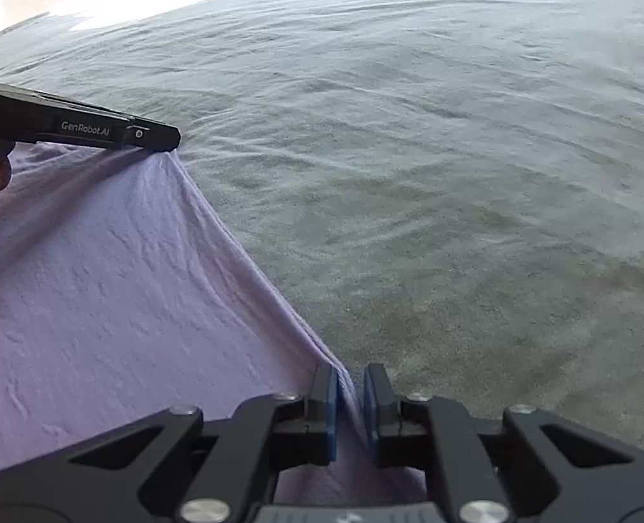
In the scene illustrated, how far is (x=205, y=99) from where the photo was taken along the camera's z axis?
0.366 metres

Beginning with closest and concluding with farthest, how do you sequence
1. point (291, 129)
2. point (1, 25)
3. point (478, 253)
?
1. point (478, 253)
2. point (291, 129)
3. point (1, 25)

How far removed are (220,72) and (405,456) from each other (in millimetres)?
406

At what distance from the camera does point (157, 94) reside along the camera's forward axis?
387mm

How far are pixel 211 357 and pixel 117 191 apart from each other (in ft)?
0.459

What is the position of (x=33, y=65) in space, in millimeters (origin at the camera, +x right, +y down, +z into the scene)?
(-432, -289, 568)

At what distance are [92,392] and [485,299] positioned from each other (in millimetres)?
159

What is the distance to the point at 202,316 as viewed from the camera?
0.619 feet

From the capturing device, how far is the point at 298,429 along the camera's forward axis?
0.311 ft

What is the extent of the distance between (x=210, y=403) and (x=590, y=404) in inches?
5.16

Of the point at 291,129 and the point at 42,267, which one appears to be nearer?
the point at 42,267

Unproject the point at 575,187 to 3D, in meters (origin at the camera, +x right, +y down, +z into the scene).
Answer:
(0.144, -0.042, 0.242)

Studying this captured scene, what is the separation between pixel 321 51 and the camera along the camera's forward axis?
438 mm

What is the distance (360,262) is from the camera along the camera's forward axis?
209 millimetres

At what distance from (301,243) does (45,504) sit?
177 millimetres

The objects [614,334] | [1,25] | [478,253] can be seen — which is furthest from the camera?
[1,25]

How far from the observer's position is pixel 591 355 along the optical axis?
158 mm

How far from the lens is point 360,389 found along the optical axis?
15.5cm

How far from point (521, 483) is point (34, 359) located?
0.612ft

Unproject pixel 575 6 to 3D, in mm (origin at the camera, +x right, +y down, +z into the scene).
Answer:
(431, -440, 646)

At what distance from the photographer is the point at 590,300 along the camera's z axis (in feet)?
0.587

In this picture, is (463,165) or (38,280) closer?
(38,280)

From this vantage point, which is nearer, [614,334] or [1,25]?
[614,334]
